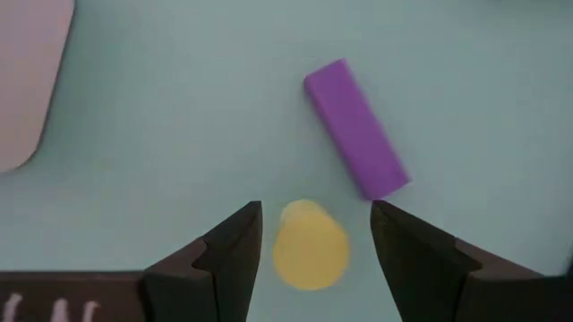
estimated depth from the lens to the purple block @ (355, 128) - 6 in.
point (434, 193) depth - 6 in.
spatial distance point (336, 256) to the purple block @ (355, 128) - 3 in.
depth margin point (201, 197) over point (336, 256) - 2 in.
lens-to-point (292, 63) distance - 6 in.
